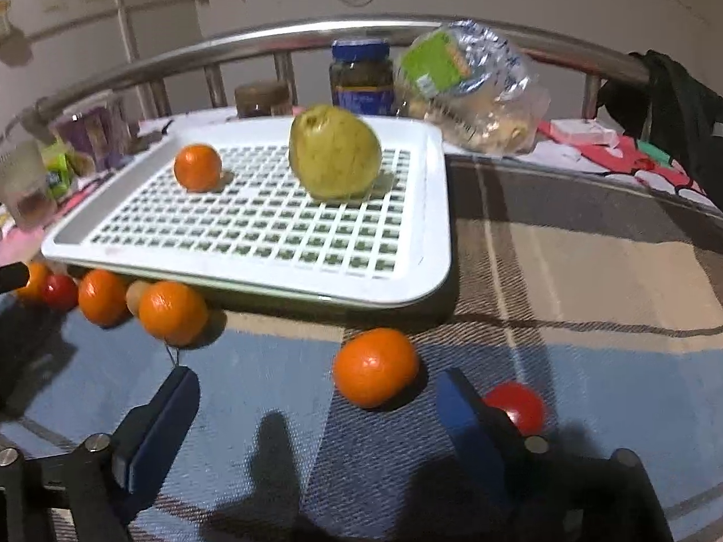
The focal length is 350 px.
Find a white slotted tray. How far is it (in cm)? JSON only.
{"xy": [426, 261], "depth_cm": 17.0}
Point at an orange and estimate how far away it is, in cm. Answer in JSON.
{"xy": [376, 366], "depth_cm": 13.5}
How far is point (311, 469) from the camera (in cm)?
13.3
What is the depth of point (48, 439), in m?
0.144
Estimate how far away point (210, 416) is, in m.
0.157
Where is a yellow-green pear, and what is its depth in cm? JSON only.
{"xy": [335, 158], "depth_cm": 22.7}
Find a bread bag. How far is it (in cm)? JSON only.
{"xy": [472, 84], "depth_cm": 30.7}
